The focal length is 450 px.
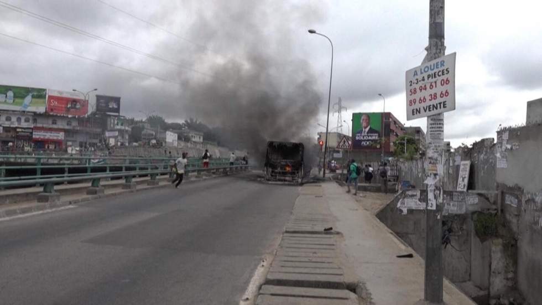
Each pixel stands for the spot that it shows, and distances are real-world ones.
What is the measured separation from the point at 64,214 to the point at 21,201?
173 centimetres

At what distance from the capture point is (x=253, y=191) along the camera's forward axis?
19.1 m

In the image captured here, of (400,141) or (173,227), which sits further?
(400,141)

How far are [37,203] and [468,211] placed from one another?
10.2m

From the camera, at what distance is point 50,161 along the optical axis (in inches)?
943

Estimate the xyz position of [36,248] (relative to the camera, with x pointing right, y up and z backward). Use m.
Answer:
(-3.57, -1.46, -6.84)

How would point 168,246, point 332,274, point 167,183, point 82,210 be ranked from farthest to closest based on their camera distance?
1. point 167,183
2. point 82,210
3. point 168,246
4. point 332,274

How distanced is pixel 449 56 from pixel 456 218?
758 cm

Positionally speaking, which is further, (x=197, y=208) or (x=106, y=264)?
(x=197, y=208)

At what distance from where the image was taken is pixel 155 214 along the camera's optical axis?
10992 millimetres

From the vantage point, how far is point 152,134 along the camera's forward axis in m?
69.1

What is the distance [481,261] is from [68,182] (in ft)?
36.5

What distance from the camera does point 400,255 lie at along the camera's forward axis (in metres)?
7.22

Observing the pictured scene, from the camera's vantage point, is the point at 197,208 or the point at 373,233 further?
the point at 197,208

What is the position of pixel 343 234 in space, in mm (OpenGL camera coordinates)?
(1469, -1665, -9078)

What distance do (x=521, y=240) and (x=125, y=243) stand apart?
7.21 meters

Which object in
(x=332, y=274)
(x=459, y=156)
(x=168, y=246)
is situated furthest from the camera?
(x=459, y=156)

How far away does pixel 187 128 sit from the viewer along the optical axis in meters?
73.4

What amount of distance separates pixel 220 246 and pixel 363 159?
6629 centimetres

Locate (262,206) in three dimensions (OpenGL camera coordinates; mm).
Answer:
(-266, -1665, -13945)

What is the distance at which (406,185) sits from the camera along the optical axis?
2161 centimetres

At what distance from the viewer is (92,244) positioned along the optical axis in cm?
726

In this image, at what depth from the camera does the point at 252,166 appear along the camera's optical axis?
40.3 meters
